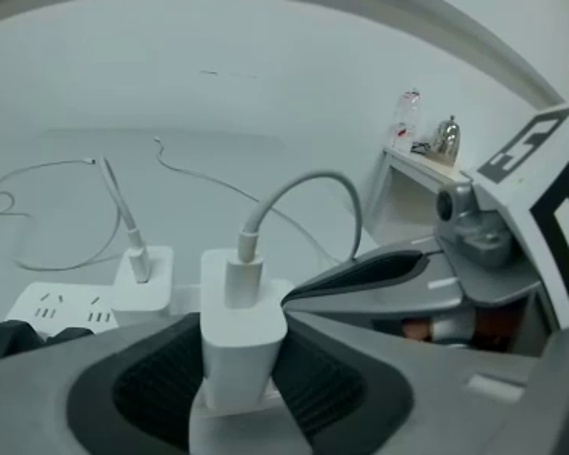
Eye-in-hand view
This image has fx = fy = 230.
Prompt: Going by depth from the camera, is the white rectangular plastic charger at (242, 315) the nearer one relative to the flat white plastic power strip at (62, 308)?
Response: yes

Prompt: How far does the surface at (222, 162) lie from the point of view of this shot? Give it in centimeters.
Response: Depth: 53.9 centimeters.

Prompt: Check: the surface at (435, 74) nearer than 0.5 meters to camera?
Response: no

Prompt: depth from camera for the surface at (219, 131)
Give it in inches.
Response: 37.3 inches from the camera.

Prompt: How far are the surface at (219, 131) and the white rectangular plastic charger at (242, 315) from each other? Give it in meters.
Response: Estimated: 1.013 meters.

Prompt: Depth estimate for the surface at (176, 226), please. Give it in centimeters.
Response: Its depth is about 28.6 centimeters.

